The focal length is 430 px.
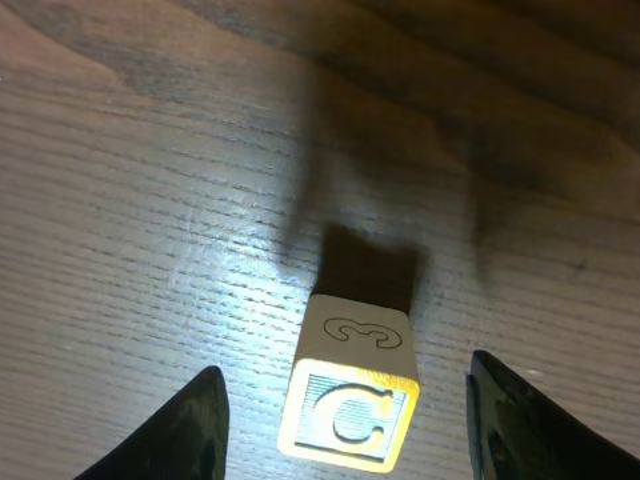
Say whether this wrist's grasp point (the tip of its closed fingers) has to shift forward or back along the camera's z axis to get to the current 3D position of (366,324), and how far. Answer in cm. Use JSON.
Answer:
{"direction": "forward", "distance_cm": 1.9}

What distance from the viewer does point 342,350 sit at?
4.02 inches

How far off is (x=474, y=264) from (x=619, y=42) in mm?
62

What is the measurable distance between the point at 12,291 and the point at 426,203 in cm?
12.7

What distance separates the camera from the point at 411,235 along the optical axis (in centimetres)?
11.7

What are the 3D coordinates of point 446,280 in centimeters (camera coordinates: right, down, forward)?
(3.5, 1.1, 12.0)

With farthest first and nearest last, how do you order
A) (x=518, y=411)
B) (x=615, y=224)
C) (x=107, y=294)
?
(x=107, y=294)
(x=615, y=224)
(x=518, y=411)

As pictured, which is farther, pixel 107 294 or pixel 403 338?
pixel 107 294

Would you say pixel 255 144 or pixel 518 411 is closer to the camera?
pixel 518 411

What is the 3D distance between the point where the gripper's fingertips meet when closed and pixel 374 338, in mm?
20

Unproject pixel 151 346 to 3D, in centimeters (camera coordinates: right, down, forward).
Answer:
(-5.3, 3.3, 13.7)

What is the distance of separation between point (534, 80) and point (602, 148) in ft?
0.081

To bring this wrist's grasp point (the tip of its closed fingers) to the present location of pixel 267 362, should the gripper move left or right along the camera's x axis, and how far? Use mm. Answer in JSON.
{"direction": "left", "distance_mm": 20}

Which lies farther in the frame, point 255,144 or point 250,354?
point 250,354

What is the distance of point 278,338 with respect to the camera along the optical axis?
0.433 ft

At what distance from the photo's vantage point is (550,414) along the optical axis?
65 mm

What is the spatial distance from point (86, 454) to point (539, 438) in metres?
0.157

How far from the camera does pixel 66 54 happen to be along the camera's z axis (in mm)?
109

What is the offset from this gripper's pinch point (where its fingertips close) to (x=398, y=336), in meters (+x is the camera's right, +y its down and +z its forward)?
(0.017, -0.009, 0.017)

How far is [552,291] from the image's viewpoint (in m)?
0.118

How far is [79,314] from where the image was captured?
13.6 centimetres

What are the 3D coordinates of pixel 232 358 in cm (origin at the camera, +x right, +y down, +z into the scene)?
(-2.7, 3.7, 13.6)

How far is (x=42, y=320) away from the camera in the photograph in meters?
0.138

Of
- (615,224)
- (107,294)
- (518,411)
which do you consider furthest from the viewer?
(107,294)

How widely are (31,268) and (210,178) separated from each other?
0.210 ft

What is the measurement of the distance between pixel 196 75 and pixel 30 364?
0.111m

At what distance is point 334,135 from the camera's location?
0.109m
